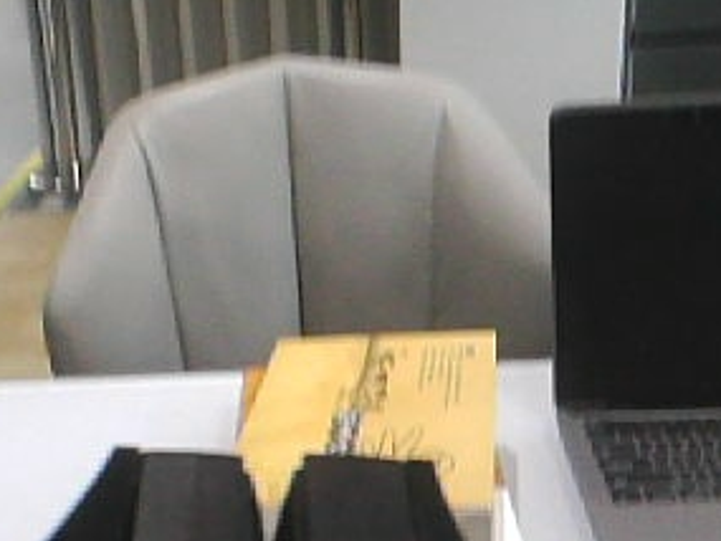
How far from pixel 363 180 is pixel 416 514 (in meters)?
1.08

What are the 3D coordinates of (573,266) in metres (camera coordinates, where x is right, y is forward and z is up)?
(0.138, 0.821, 0.003)

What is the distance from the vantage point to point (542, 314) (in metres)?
1.10

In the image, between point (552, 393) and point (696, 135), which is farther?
point (552, 393)

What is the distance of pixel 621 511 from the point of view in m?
0.73

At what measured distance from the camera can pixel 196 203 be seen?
1.17 m

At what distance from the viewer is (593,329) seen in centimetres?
83.1

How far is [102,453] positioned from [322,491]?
2.457 feet

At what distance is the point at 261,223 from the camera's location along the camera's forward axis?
119.6 centimetres

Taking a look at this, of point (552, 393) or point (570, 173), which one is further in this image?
point (552, 393)

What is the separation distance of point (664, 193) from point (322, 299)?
0.47 metres

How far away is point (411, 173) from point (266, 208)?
143 millimetres

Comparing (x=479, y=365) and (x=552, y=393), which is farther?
(x=552, y=393)

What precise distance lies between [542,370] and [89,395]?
33.4 cm

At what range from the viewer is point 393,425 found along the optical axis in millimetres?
710

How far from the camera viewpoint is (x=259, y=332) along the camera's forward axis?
119.8 centimetres

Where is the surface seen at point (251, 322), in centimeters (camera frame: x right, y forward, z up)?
(-10.5, 119.4, -5.0)

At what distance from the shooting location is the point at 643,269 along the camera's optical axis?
822 millimetres

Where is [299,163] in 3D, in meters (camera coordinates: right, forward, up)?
(-0.059, 1.205, 0.105)

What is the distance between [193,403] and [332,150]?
383 millimetres

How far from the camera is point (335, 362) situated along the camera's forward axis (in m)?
0.80
